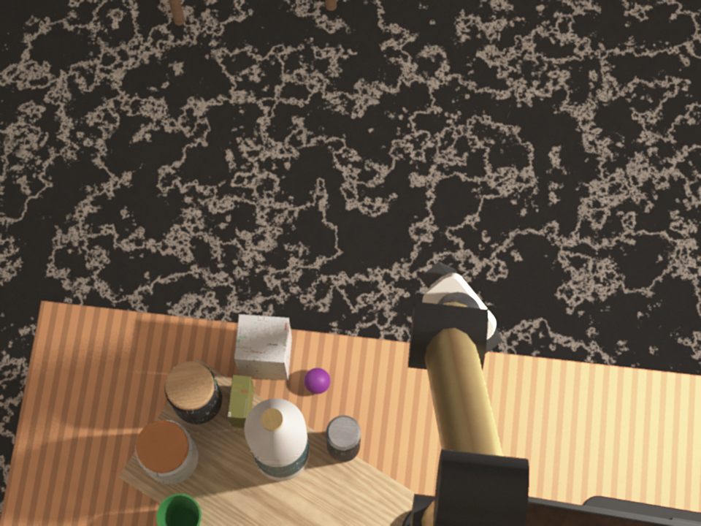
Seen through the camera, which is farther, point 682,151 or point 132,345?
point 682,151

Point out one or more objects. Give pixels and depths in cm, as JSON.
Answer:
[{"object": "jar", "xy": [166, 451], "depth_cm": 204.6}]

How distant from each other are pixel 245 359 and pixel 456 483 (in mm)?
811

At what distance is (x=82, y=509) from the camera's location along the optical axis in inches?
84.34

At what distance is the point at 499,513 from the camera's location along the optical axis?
131.1 centimetres

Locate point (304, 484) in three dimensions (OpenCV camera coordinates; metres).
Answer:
(-0.074, 0.352, 2.152)

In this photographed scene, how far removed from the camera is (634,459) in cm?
216.9

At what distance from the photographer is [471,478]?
1.314 meters

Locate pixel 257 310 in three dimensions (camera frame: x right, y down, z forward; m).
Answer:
(-0.217, 0.110, 3.167)

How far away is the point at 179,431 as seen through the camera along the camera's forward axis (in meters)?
2.055

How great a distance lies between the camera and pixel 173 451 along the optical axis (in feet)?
6.712

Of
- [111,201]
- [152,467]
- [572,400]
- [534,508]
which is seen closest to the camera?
[534,508]

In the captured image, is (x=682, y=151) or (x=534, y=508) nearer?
(x=534, y=508)

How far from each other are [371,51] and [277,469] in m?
1.577

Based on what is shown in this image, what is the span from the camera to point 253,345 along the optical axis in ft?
6.835

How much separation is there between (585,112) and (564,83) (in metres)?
0.091

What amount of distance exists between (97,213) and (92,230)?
0.142ft

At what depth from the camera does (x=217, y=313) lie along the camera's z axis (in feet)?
10.380
